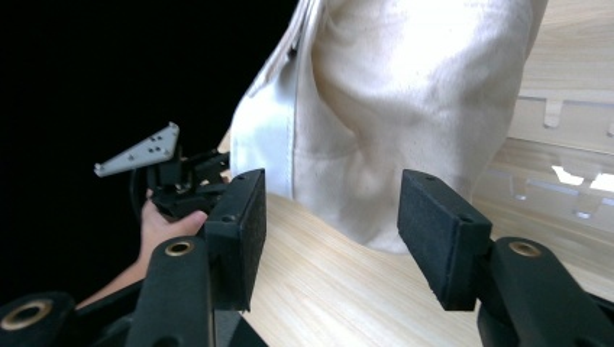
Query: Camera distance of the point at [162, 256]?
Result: 6.5 cm
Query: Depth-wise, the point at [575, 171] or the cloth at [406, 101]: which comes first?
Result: the cloth at [406, 101]
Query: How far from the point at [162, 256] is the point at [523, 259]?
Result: 7.4 cm
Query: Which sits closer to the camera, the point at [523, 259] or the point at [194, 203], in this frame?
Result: the point at [523, 259]
